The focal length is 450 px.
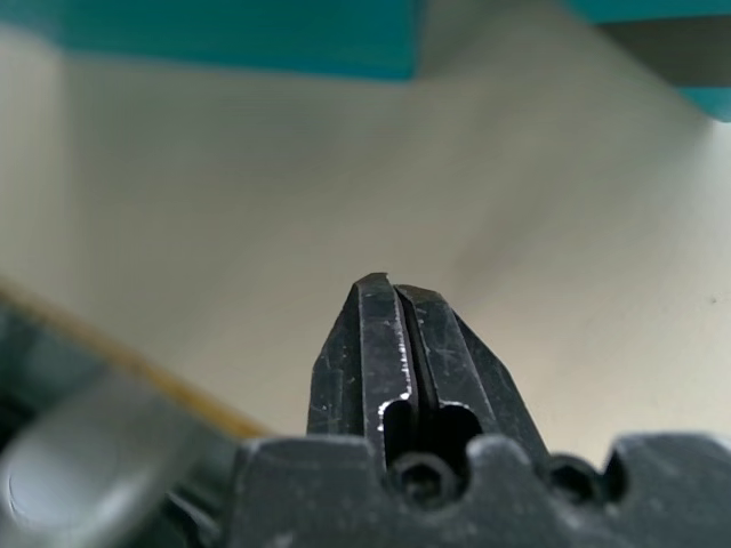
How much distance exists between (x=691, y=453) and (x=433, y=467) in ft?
0.098

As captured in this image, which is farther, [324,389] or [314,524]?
[324,389]

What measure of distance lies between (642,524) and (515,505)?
0.012 m

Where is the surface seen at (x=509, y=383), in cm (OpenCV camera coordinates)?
(2.3, 1.6, 6.7)

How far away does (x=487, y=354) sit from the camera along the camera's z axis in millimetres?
71

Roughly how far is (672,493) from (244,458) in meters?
0.047

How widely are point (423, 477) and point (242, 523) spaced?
2.2 cm

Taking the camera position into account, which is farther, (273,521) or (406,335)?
(406,335)

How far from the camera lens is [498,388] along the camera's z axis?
6.6 centimetres

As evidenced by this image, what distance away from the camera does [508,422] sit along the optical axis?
0.061 m

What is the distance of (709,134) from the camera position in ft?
0.419

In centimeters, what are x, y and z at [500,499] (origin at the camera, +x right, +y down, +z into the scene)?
(1.6, 2.5, 4.9)

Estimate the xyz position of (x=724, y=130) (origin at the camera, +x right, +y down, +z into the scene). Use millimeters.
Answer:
(104, -41, 127)

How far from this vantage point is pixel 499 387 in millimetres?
66

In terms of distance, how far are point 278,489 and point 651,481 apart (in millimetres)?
41

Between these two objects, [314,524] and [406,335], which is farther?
[406,335]

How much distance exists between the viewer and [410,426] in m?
0.062

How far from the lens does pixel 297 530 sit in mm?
45

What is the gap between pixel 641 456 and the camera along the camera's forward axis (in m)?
0.051

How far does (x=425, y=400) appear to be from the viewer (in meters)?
0.063
